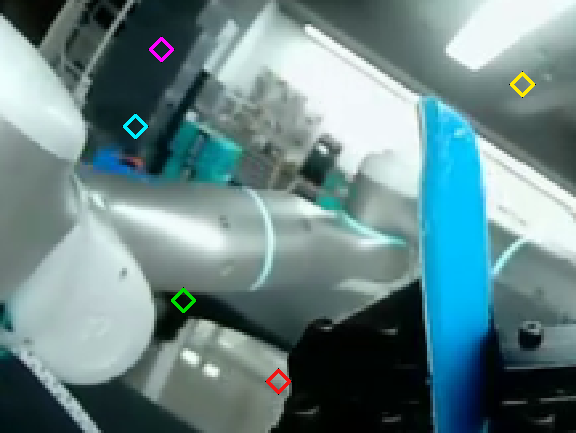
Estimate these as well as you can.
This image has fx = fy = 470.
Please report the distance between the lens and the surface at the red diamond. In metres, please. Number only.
1.29

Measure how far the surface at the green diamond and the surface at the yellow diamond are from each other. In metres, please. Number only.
3.71

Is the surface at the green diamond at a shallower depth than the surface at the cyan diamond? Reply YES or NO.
YES

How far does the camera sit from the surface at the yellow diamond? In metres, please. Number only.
3.75

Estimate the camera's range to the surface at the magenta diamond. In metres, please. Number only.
1.96

